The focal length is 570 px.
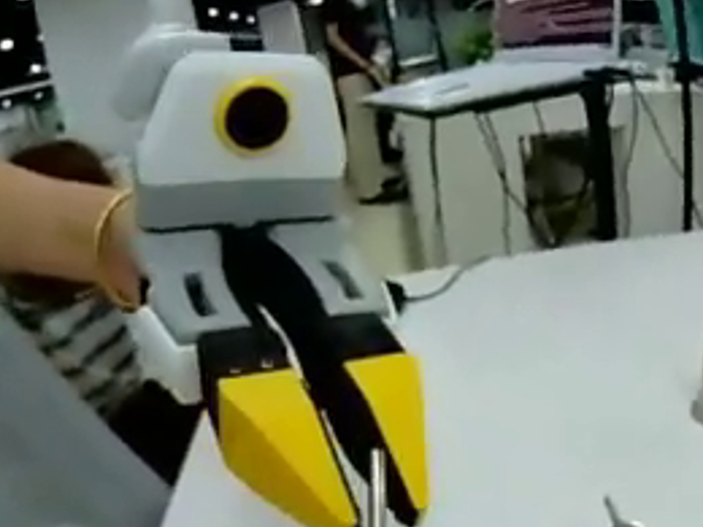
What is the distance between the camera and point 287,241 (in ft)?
0.681

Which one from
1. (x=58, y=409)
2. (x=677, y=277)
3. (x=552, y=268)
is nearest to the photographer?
(x=58, y=409)

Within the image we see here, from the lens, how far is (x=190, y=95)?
0.595 feet

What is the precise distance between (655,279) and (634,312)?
69 millimetres

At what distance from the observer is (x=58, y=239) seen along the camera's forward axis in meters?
0.293

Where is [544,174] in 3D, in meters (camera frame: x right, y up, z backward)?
(0.864, 0.426, -2.482)

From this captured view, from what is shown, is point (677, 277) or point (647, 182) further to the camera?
point (647, 182)

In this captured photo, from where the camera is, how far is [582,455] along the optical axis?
28.7 cm

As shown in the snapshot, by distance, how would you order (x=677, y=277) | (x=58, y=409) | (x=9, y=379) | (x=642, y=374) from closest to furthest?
(x=9, y=379) → (x=58, y=409) → (x=642, y=374) → (x=677, y=277)

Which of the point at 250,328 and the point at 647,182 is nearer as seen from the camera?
the point at 250,328

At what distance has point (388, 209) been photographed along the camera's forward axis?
147.34 inches

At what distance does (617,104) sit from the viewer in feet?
6.226

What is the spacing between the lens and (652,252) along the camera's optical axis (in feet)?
1.716

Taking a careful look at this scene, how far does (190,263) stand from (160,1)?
4.859 meters

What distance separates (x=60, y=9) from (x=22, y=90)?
1.040 m

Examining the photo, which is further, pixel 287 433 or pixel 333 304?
pixel 333 304

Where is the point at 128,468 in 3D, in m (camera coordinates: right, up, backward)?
(-0.141, -0.124, -0.322)

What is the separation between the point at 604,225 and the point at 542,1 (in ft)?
1.205

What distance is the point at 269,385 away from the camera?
14.1cm

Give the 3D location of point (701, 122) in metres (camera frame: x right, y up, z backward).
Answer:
(1.373, 0.625, -1.944)

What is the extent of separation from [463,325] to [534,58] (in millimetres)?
503

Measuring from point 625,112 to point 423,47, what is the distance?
324.2 centimetres

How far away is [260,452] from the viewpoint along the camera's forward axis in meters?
0.127
